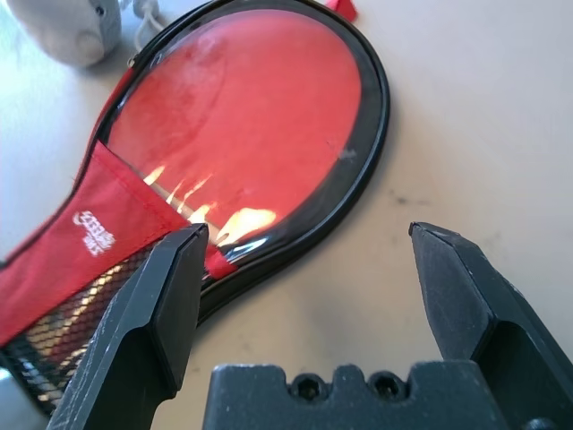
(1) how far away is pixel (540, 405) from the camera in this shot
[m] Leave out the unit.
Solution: 0.069
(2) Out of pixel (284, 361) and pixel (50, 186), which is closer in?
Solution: pixel (284, 361)
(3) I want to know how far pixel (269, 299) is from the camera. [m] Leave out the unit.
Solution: 0.193
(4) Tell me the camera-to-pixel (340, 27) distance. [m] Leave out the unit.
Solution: 0.236
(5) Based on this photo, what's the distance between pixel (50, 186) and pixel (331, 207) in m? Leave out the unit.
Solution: 0.200
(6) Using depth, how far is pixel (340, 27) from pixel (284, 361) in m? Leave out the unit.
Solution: 0.213
